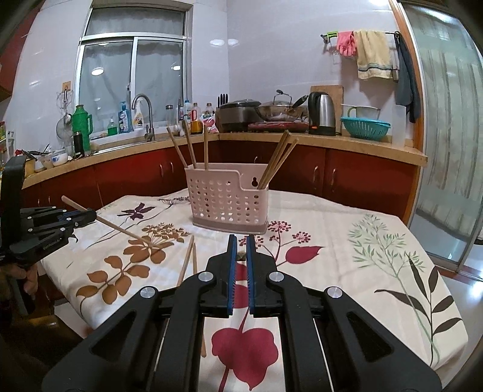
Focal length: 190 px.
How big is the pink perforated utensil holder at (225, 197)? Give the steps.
Actual size ≈ 16.0 cm
Opposite edges: (226, 163), (226, 231)
Size in the image = 231 − 163 = 68 px
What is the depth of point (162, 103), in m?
1.518
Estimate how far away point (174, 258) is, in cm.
33.7
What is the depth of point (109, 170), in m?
0.758
